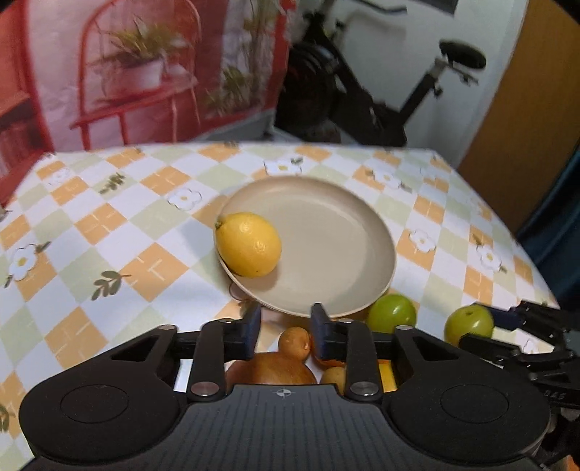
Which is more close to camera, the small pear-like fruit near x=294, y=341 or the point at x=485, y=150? the small pear-like fruit near x=294, y=341
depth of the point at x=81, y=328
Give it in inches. roughly 7.6 inches
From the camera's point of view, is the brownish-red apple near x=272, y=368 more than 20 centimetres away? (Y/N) N
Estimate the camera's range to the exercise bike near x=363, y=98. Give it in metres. roughly 0.985 metres
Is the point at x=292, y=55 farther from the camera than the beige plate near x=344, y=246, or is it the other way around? the point at x=292, y=55
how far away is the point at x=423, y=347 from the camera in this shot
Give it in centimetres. roughly 8.1 centimetres
